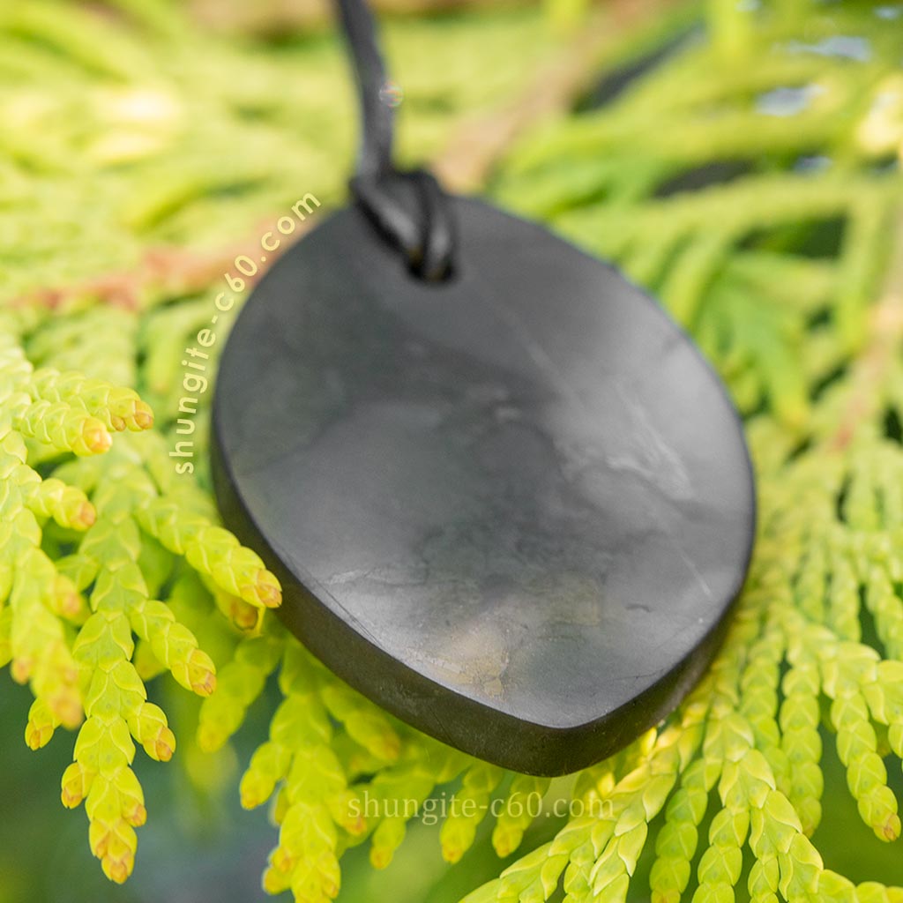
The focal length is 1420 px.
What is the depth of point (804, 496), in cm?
10.2
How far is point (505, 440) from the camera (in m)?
0.089
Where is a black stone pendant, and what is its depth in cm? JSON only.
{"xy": [484, 483], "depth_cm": 8.6}
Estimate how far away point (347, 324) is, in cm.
9.4
